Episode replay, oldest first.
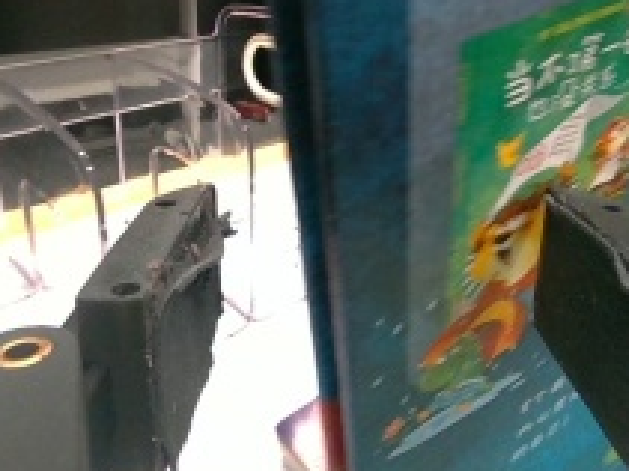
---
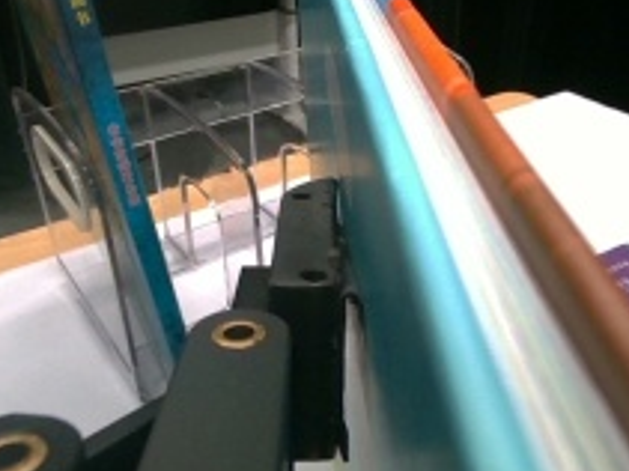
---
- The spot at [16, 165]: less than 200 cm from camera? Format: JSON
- {"answer": true}
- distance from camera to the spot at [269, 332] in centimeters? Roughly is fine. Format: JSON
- {"answer_cm": 8}
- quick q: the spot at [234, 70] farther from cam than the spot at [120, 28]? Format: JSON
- {"answer": false}
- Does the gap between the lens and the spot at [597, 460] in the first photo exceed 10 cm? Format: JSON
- {"answer": true}
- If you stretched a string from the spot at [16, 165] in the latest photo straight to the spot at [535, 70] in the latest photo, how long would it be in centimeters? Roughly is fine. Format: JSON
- {"answer_cm": 137}
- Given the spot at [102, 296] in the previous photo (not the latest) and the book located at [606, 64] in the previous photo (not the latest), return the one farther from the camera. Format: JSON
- {"answer": "book located at [606, 64] in the previous photo (not the latest)"}
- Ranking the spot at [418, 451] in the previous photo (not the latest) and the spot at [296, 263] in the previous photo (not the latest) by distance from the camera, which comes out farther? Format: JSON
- {"answer": "spot at [296, 263] in the previous photo (not the latest)"}
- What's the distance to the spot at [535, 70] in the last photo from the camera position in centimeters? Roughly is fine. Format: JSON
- {"answer_cm": 167}
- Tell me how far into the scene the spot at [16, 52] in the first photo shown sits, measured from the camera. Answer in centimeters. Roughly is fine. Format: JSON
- {"answer_cm": 183}
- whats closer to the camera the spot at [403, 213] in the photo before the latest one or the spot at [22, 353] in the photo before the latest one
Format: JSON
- {"answer": "spot at [22, 353] in the photo before the latest one"}
